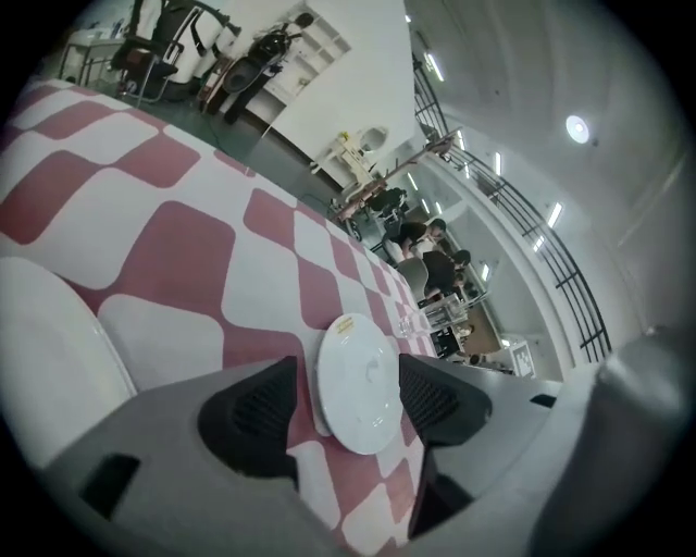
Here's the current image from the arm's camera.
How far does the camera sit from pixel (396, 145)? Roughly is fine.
286 cm.
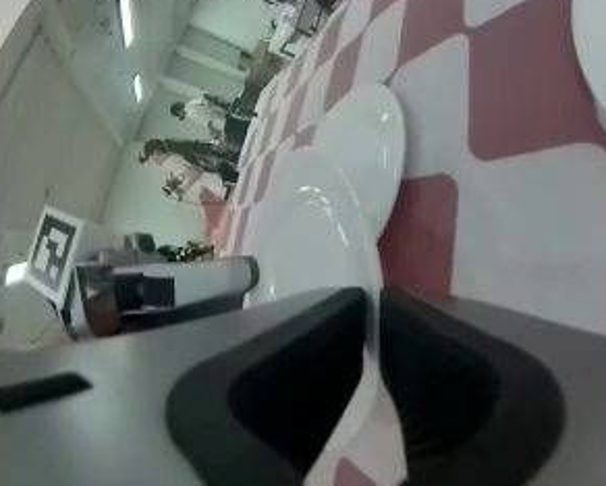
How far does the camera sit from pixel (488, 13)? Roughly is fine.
12 cm.
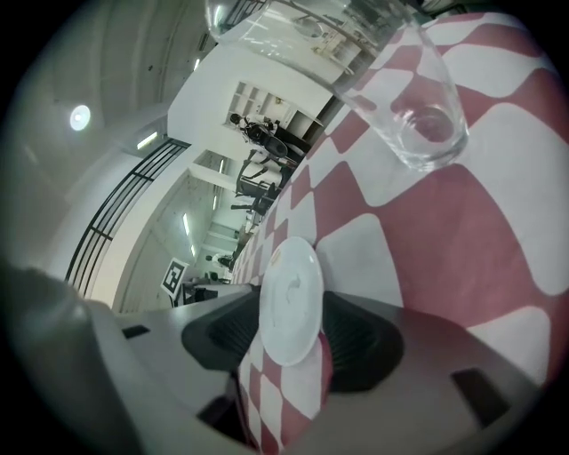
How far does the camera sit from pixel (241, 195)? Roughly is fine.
244 cm.
